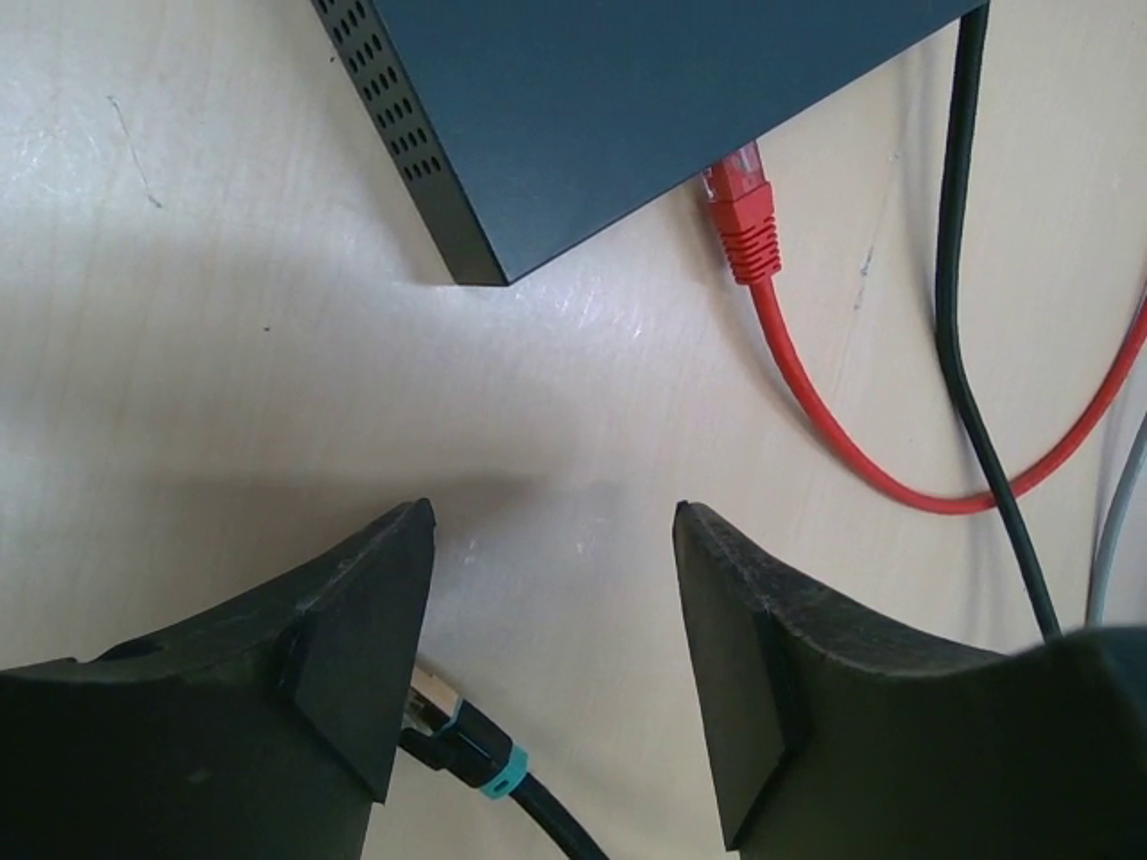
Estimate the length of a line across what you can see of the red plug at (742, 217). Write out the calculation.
Physical size ≈ 1.4 cm
Edge pixels: (716, 227), (773, 206)
Size in the image = √((773 - 716)² + (227 - 206)²) = 61 px
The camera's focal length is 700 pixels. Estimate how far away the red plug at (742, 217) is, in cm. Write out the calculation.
Depth = focal length · physical size / size in the image = 700 · 1.4 / 61 = 16.1 cm
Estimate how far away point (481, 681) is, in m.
0.17
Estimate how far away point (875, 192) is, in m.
0.21
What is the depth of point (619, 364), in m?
0.17
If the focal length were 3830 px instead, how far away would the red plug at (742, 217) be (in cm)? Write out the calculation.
Depth = focal length · physical size / size in the image = 3830 · 1.4 / 61 = 87.9 cm
